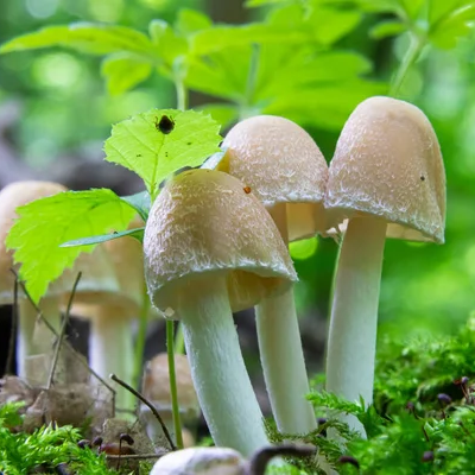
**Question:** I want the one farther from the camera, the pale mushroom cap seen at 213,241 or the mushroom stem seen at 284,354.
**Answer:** The mushroom stem is further.

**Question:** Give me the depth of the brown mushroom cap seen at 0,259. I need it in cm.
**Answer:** The camera is 20.9 centimeters from the brown mushroom cap seen at 0,259.

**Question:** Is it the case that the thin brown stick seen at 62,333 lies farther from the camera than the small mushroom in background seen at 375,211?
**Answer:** Yes

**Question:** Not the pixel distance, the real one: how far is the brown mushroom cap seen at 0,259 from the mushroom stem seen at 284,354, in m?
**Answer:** It comes to 0.069 meters.

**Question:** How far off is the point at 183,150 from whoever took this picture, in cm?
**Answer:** The point at 183,150 sits about 16.9 centimeters away.

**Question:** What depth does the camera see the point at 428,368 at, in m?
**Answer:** The point at 428,368 sits about 0.221 meters away.

